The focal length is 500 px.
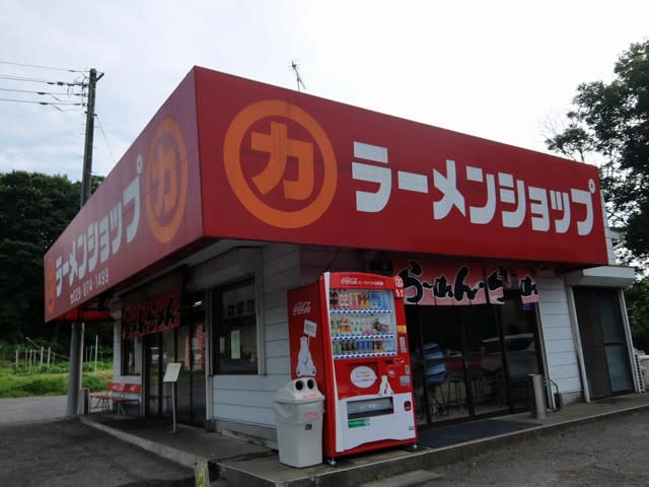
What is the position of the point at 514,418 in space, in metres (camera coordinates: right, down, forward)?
(3.22, 2.96, 8.41)

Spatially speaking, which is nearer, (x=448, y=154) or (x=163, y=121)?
(x=163, y=121)

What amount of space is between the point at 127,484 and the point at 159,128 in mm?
4577

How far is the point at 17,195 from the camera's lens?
125 feet

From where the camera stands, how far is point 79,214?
34.7 feet

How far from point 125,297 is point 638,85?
2013cm

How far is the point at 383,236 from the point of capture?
6480 millimetres

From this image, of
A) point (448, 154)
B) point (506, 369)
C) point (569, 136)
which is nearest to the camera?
point (448, 154)

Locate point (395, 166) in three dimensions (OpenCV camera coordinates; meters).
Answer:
(0.98, -1.05, 6.78)

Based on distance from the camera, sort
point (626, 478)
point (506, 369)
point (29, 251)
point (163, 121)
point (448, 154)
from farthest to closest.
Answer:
point (29, 251), point (506, 369), point (448, 154), point (163, 121), point (626, 478)

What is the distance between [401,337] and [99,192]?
6073mm

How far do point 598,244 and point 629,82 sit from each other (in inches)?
552

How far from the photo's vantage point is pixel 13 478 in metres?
6.95

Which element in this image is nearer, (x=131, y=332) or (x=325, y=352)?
(x=325, y=352)

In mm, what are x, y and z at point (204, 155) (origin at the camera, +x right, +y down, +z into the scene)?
(-1263, -922, 5215)

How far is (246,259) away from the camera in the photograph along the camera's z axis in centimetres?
746

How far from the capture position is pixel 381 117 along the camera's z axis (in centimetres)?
681

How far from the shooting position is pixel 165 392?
36.9ft

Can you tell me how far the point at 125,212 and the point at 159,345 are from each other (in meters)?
4.97

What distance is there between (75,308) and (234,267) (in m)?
6.84

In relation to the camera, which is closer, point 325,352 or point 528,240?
point 325,352

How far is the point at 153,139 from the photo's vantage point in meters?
6.56

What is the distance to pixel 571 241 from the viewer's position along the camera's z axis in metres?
8.89
